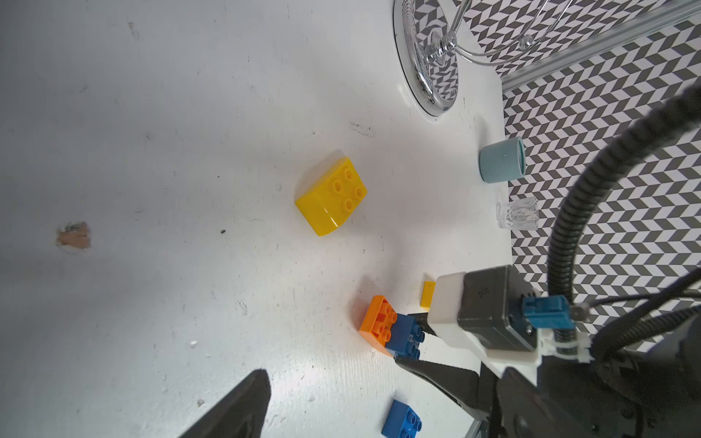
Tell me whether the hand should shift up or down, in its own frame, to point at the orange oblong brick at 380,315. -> In the gripper's frame, the vertical direction toward the orange oblong brick at 380,315 is down.
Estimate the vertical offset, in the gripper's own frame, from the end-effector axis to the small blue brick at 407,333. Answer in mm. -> The up/down offset of the small blue brick at 407,333 from the tool axis, in the gripper's own frame, is 87 millimetres down.
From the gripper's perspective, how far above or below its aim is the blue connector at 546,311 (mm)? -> Shift 6 millimetres up to line up.
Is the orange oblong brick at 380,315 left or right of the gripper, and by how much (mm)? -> Roughly 12 millimetres right for the orange oblong brick at 380,315.
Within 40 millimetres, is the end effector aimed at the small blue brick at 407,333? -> No.
